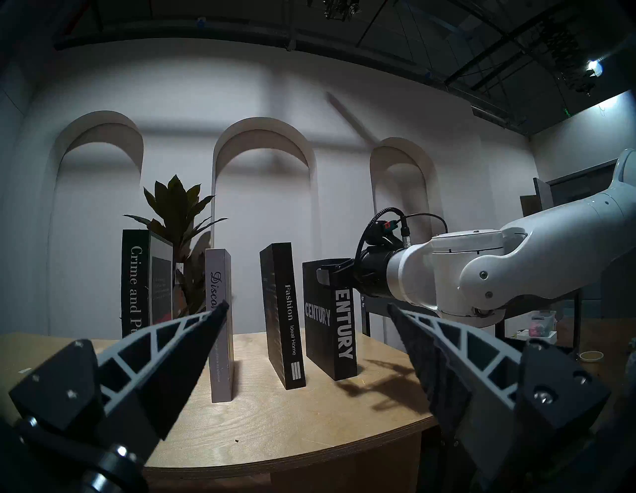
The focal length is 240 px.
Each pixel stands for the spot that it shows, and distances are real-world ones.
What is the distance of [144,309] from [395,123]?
100.19 inches

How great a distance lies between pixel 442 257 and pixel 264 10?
4.207m

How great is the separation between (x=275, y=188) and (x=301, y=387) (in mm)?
1773

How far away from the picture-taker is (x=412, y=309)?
0.516m

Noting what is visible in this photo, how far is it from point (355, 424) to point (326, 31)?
4775 millimetres

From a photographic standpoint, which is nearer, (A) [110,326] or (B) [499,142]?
(A) [110,326]

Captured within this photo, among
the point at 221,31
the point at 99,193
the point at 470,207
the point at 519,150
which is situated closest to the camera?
the point at 99,193

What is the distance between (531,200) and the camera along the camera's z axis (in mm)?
2998

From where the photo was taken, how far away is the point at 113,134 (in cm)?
164.8

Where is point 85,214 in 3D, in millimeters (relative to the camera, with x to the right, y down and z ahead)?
(-1664, -223, 1525)

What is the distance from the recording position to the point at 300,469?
10.45 inches

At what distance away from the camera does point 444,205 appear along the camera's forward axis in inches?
89.50

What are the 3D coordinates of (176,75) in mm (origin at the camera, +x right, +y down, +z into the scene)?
(-1075, -1352, 1688)

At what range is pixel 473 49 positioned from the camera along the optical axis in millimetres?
3534

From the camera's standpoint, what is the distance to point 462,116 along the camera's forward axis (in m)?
2.594

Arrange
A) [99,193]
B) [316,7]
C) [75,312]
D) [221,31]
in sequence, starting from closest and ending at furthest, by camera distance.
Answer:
[75,312] → [99,193] → [221,31] → [316,7]

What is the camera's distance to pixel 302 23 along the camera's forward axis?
10.417ft

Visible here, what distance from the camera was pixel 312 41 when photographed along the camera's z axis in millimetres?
2088

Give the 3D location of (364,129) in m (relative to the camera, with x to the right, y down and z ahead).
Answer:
(0.476, -1.046, 2.124)

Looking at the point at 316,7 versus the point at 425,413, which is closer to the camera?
the point at 425,413

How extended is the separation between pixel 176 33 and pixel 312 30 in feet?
8.153

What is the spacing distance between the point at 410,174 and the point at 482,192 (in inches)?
34.36

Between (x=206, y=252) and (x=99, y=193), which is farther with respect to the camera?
(x=99, y=193)
